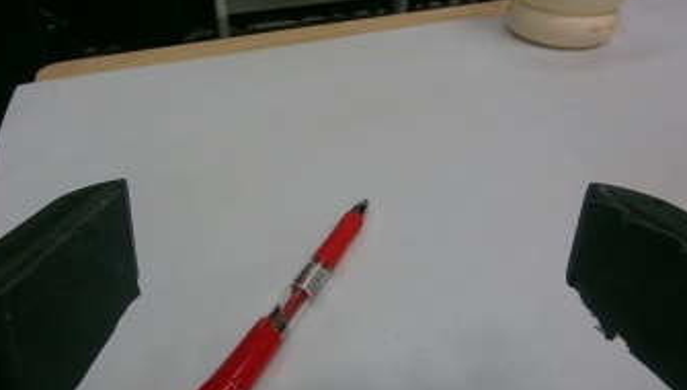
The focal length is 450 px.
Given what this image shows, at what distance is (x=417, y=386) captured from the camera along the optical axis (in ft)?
0.585

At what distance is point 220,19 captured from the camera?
1640 millimetres

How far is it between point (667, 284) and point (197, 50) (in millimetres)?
496

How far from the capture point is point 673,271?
0.236 ft

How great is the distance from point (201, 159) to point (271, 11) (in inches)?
71.06

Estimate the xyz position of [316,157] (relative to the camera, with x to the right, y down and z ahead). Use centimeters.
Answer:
(-1.8, -2.5, 29.5)

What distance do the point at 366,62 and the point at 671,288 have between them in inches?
14.47

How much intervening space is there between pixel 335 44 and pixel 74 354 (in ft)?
1.381

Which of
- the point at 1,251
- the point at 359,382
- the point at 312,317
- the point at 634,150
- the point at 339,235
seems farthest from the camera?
the point at 634,150

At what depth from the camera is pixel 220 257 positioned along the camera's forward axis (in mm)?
225

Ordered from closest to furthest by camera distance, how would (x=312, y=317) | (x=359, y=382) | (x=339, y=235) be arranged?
(x=359, y=382), (x=312, y=317), (x=339, y=235)

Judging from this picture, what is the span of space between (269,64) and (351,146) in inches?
6.04

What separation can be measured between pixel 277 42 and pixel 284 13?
1577 mm

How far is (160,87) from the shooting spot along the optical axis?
370mm

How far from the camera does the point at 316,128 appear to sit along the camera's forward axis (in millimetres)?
322

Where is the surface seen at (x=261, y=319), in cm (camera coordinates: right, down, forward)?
(-3.5, 5.3, 19.0)

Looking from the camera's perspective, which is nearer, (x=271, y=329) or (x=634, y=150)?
(x=271, y=329)

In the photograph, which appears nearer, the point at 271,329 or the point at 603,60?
the point at 271,329

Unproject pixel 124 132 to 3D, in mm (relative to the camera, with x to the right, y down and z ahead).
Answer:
(-161, -46, 314)

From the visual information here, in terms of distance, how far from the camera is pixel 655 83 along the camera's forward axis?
15.39 inches

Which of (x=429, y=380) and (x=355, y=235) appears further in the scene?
(x=355, y=235)

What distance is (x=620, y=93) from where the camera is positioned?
374mm

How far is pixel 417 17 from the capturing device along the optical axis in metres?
0.575
